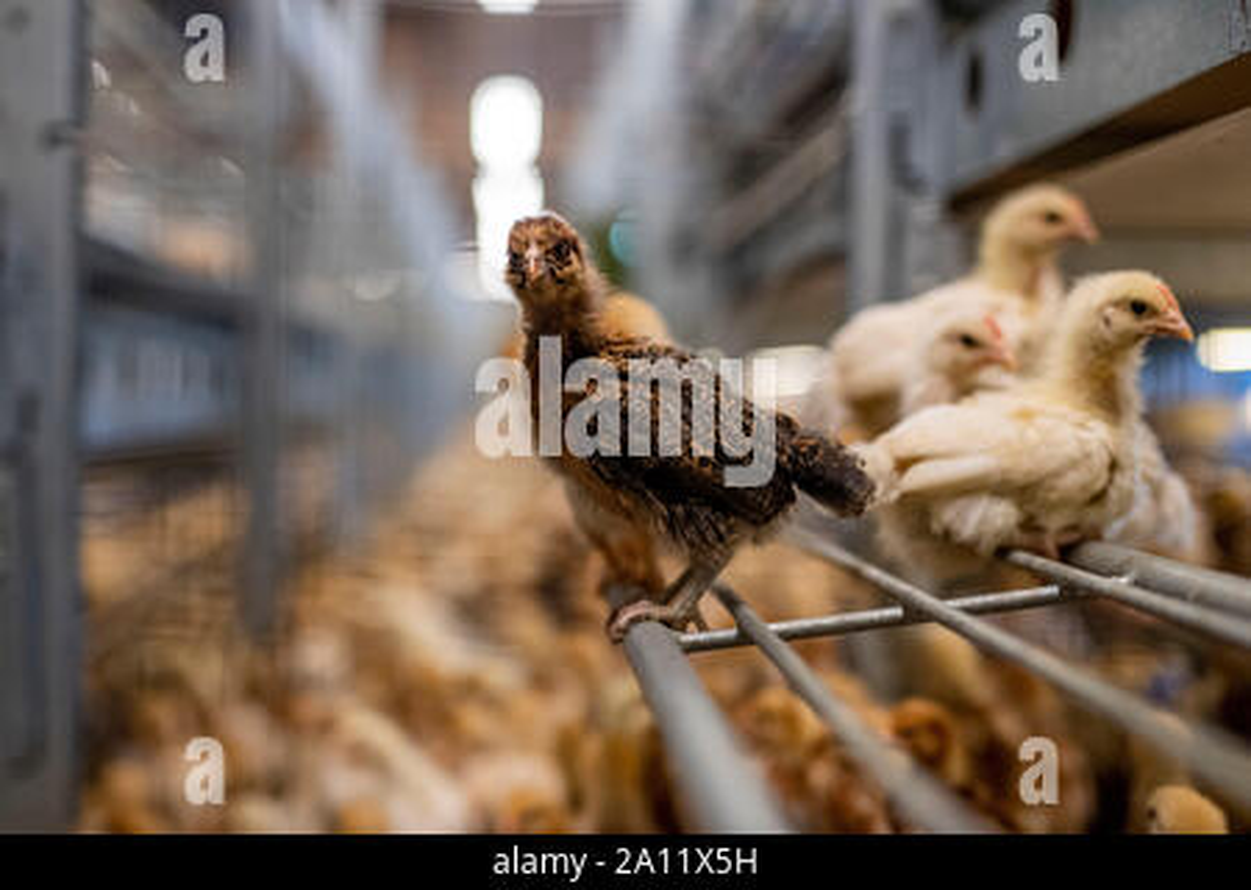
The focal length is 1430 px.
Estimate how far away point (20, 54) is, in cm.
100.1
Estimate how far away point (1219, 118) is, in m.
0.709
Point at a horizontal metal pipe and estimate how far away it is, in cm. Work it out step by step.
Location: (879, 618)
Opposite edges: (679, 643), (1080, 593)
Size in pixels = sqrt((1080 - 679)^2 + (643 - 593)^2) = 404 px
Real size: about 19.0 cm
Depth = focal length * real size / size in pixels = 1430 * 19.0 / 404 = 67.3 cm
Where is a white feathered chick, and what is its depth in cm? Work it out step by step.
Location: (1029, 440)
Opposite edges: (899, 560), (1180, 307)
Size in pixels = sqrt((1180 - 899)^2 + (560 - 307)^2) = 378 px
Real size: about 20.0 cm
Depth = focal length * real size / size in pixels = 1430 * 20.0 / 378 = 75.7 cm
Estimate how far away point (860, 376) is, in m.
0.898
